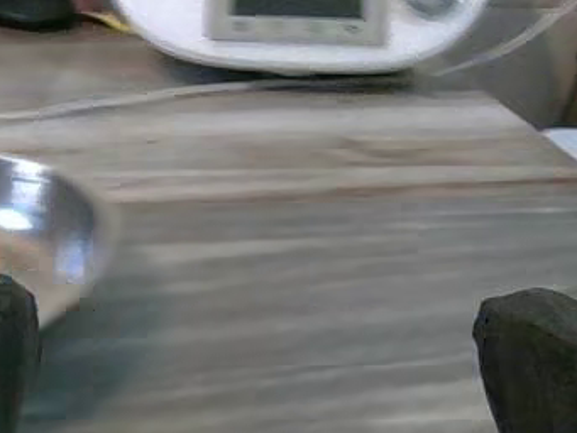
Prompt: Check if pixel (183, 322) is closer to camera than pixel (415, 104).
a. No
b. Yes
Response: b.

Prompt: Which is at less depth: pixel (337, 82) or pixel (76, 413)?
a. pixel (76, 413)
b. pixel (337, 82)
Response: a.

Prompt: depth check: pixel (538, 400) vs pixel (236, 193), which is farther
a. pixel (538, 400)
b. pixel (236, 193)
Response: b.

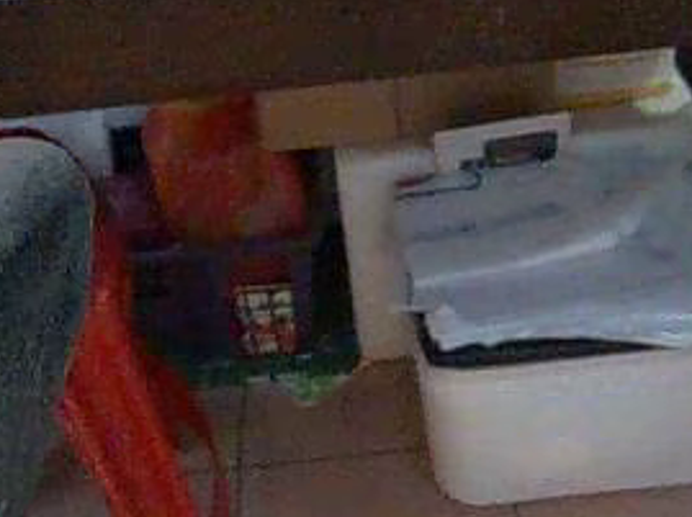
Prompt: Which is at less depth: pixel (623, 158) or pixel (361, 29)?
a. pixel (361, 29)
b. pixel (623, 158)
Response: a.

